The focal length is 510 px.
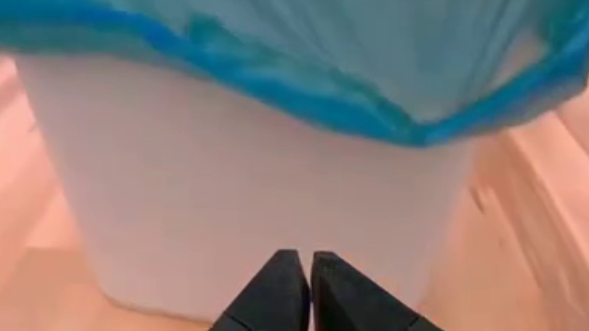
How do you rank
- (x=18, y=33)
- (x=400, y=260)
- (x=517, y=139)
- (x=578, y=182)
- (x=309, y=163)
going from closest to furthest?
(x=18, y=33) → (x=309, y=163) → (x=400, y=260) → (x=578, y=182) → (x=517, y=139)

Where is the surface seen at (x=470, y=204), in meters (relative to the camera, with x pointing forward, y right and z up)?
(0.356, 0.120, -0.027)

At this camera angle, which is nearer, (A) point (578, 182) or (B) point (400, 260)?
(B) point (400, 260)

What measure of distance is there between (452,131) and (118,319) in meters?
0.201

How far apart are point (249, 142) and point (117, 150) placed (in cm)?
5.3

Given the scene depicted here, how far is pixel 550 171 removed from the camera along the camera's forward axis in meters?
0.391

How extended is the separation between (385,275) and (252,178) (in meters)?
0.078

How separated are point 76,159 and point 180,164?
0.043 metres

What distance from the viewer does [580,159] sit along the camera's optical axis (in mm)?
404

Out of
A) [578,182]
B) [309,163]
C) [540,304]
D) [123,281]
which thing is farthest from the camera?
[578,182]

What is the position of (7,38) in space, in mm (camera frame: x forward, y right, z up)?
(156, -90, 40)

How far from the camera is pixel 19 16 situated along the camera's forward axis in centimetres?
15.0

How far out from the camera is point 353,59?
15.7 cm

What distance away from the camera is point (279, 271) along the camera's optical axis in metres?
0.092

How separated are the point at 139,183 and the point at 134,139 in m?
0.023

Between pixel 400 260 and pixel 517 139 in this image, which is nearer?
pixel 400 260

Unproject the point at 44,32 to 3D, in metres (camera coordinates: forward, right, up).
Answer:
(0.154, -0.077, 0.041)

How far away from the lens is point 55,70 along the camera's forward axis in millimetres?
171

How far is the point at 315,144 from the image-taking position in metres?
0.183

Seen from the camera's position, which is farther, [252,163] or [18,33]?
[252,163]

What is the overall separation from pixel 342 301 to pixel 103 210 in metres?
0.167

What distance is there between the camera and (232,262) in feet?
0.759

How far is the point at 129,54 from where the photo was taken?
160 mm
